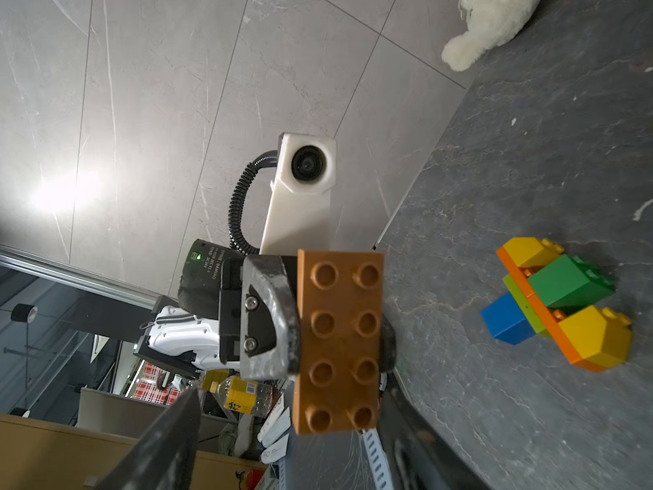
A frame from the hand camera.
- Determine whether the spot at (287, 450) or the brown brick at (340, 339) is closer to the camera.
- the brown brick at (340, 339)
